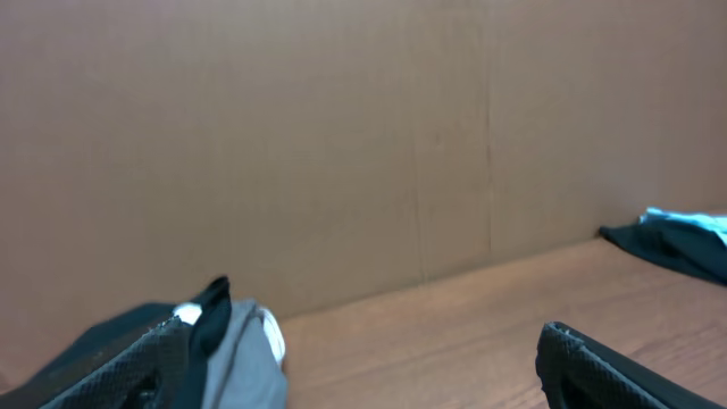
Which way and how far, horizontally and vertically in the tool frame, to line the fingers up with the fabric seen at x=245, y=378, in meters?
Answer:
left by 0.130 meters, then down by 0.277 meters
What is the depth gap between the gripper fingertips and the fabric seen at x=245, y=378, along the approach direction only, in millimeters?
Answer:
207 millimeters
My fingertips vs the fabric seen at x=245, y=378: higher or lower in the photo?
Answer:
higher
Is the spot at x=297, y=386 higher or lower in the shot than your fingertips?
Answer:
lower
